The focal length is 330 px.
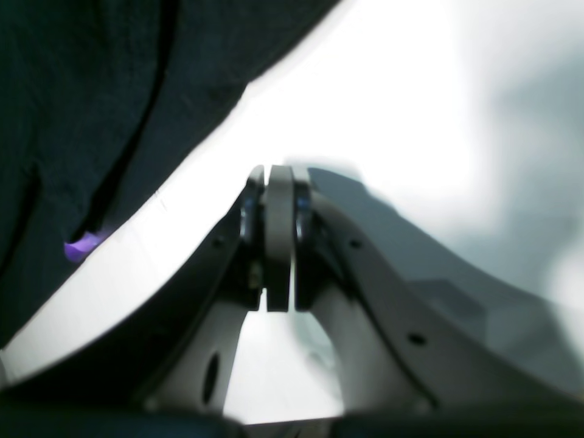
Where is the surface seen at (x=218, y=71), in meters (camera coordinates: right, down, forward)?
(-0.030, -0.061, 0.137)

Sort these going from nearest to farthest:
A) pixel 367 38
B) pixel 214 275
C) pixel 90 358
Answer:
pixel 90 358 < pixel 214 275 < pixel 367 38

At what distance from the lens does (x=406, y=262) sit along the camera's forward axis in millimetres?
109

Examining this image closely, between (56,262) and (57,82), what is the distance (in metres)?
0.145

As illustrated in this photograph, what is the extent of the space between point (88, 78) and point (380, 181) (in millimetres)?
183

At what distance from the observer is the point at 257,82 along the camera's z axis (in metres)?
0.129

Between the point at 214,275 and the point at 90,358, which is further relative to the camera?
the point at 214,275

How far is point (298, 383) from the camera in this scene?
0.478 ft

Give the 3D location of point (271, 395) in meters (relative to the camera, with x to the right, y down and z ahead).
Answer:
(-0.010, 0.083, 0.156)

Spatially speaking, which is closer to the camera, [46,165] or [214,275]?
[214,275]

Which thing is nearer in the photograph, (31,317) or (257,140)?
(257,140)

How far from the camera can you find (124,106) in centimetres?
17.5

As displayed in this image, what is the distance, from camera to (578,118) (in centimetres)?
8.0

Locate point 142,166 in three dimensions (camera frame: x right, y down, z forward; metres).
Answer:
(-0.082, -0.029, 0.182)

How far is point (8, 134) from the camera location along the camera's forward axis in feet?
0.922

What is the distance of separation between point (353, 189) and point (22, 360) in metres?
0.496

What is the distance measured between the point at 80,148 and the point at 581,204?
24.7 centimetres

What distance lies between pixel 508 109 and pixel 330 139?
52 mm

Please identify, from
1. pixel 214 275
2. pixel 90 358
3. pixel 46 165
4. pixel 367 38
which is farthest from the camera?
pixel 46 165

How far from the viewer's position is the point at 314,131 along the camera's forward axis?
12.0 centimetres

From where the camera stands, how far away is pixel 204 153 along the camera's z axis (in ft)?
0.503

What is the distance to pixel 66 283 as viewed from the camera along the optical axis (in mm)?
277

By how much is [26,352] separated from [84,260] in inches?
9.76
